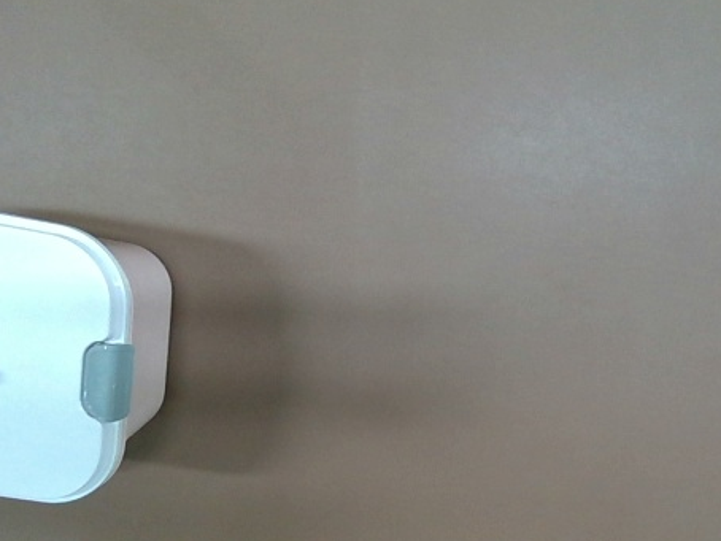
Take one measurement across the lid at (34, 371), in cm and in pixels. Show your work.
Actual span ~ 23.7 cm
Opposite edges: (34, 221), (34, 498)
Span in the image = 498 - 221 = 277 px
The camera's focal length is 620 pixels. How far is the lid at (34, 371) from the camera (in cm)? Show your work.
Depth = focal length * actual span / span in the image = 620 * 23.7 / 277 = 53.0 cm
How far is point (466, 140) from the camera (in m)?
0.603
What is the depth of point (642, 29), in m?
0.576
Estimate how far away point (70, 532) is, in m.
0.705
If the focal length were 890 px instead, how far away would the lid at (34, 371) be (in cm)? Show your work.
Depth = focal length * actual span / span in the image = 890 * 23.7 / 277 = 76.1 cm
